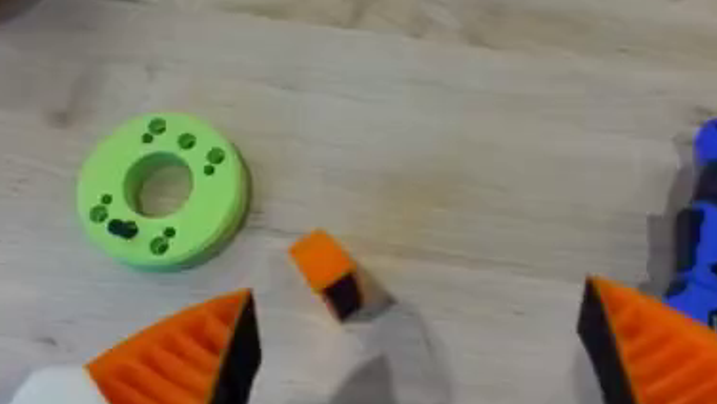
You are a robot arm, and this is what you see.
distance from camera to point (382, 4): 44cm
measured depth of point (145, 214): 40cm
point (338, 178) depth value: 40cm
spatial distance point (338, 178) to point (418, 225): 5cm
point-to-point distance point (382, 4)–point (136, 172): 18cm
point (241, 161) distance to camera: 40cm
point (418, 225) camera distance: 39cm
